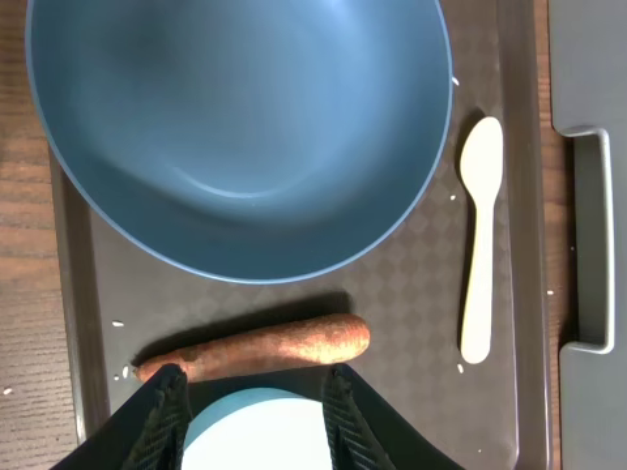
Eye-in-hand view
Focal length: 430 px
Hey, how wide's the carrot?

2.2 cm.

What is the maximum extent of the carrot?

12.7 cm.

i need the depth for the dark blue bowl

23.9 cm.

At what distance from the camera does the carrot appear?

22.8 cm.

